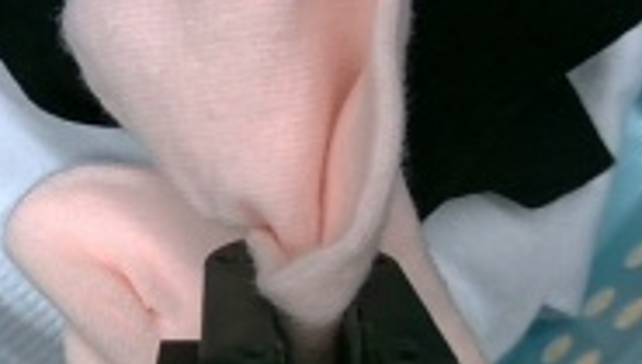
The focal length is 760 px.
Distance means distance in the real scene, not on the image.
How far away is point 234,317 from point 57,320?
0.391 feet

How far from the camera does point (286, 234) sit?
0.095 meters

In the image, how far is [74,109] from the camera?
0.172 meters

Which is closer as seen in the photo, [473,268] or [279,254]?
[279,254]

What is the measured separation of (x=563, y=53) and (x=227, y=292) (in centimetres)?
9.6

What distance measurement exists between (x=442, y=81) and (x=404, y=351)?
8.9cm

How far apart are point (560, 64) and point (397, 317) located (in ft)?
0.294

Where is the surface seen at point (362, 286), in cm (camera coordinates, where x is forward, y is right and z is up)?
(9.4, 0.5, -1.3)

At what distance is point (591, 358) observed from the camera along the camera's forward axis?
0.169 meters

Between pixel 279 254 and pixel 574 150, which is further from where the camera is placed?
pixel 574 150

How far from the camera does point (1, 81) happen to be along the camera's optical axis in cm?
19.4

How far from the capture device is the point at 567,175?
0.173 meters

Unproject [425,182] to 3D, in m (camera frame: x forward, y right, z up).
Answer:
(0.164, 0.021, 0.000)

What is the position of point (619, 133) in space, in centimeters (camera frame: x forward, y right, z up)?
(18.6, 6.8, 1.1)

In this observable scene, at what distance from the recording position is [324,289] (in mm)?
89

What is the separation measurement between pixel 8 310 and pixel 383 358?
0.141 metres

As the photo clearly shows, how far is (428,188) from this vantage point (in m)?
0.164

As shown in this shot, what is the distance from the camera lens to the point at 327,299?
0.295 feet

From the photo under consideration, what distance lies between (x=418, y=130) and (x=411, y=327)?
8.2cm

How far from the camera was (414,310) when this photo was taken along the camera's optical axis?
8.9 cm
